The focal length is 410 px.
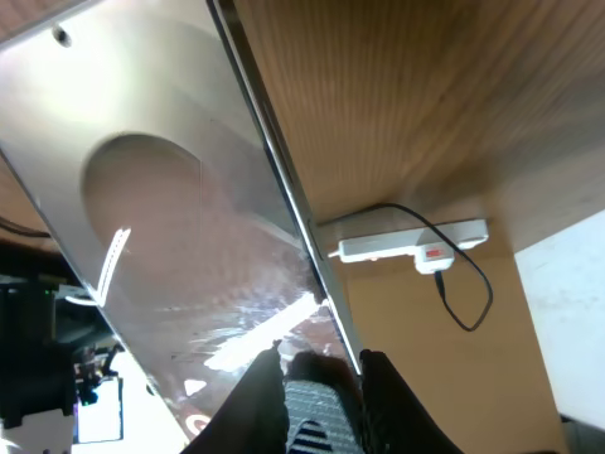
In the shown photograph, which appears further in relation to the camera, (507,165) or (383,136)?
(507,165)

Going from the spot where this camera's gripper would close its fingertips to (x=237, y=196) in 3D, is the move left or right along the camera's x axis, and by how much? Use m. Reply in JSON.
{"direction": "left", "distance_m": 0.021}

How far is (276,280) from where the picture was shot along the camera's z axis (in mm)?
101

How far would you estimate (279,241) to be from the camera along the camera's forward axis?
0.315 feet

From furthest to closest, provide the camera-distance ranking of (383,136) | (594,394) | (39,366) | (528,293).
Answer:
(528,293), (594,394), (39,366), (383,136)

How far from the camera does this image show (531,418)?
32.76 inches

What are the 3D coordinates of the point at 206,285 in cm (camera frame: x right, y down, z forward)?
(-2.4, 1.5, 10.7)

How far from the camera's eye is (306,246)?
98 millimetres

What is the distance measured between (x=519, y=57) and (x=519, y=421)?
88.2 cm

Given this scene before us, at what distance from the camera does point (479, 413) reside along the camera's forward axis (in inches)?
33.43

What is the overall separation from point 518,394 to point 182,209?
97.3cm

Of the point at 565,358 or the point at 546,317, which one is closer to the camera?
the point at 565,358

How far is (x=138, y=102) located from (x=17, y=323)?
1.479 feet

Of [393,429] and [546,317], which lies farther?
[546,317]

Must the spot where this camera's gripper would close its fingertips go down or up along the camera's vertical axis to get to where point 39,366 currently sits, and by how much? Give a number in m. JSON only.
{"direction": "down", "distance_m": 0.107}

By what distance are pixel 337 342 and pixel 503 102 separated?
0.208m

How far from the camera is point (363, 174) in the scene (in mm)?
338

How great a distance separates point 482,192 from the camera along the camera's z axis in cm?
42.7

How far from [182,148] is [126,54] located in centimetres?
2.0

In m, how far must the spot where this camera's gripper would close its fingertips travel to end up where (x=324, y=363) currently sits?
0.017

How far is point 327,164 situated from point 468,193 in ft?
0.641

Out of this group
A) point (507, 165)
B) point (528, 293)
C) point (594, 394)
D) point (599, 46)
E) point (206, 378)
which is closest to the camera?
point (206, 378)

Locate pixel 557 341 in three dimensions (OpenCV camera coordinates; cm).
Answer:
(53.3, 23.9, 81.1)

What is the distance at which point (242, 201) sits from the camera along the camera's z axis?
92 millimetres

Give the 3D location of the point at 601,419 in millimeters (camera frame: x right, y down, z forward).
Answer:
(540, 348, 691)

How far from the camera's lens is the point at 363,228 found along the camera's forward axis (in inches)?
20.60

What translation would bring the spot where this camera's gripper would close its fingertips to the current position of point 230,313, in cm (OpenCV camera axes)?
(-2.6, -1.1, 1.5)
